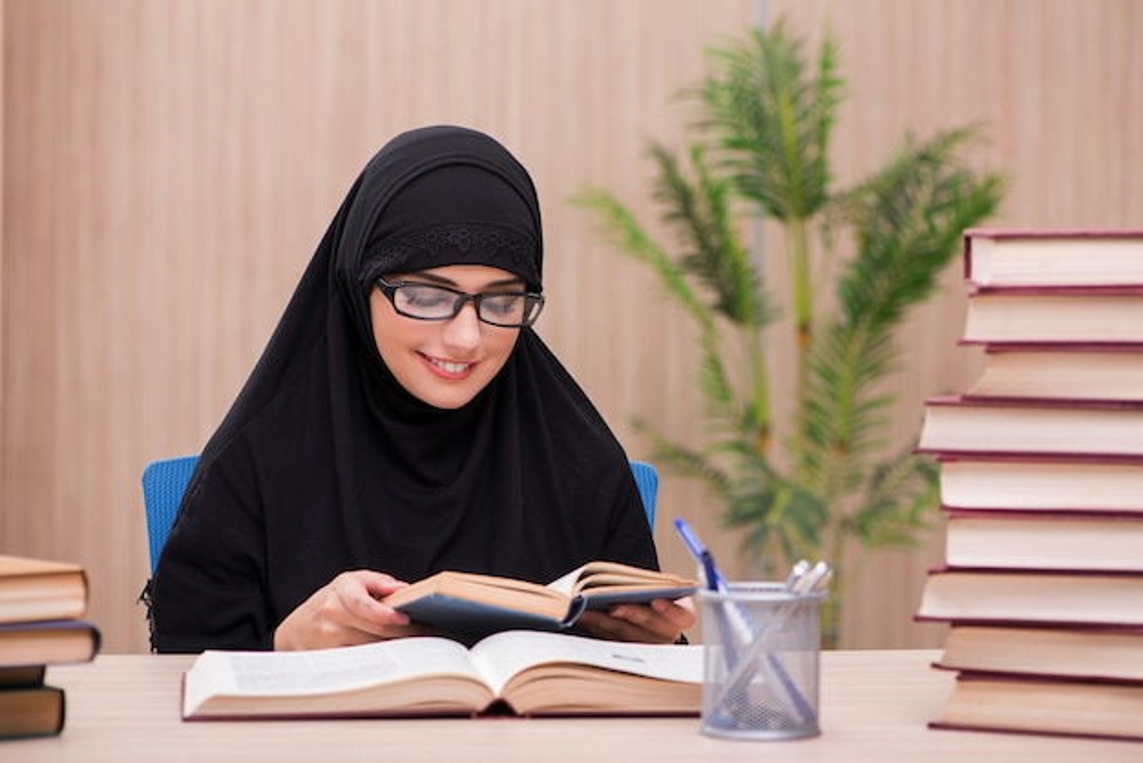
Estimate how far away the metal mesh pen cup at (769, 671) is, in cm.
192.0
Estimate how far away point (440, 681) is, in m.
2.01
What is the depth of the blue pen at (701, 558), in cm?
193.6
